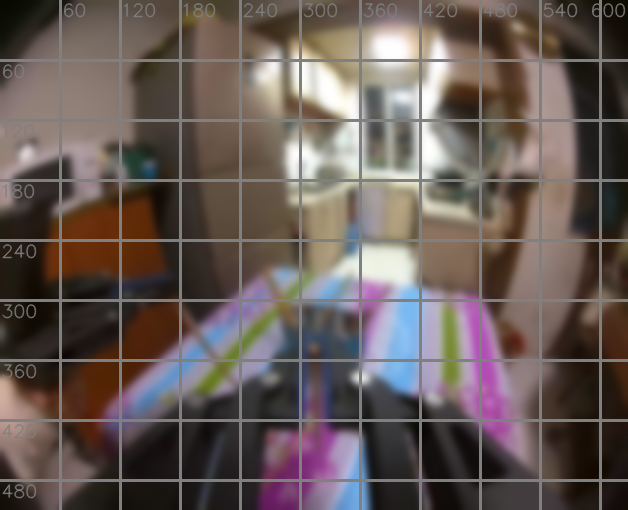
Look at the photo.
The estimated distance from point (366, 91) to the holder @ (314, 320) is 3.50 metres.
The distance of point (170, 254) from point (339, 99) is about 2.65 metres.
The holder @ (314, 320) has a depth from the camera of 0.45 metres.
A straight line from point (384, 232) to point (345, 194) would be 0.81 metres long.
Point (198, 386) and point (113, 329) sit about 0.39 metres from each other.
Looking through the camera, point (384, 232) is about 3.00 metres away.
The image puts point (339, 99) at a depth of 2.44 metres.
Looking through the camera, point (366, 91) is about 2.70 metres away.
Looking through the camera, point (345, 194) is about 2.54 metres away.
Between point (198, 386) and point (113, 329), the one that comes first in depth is point (113, 329).
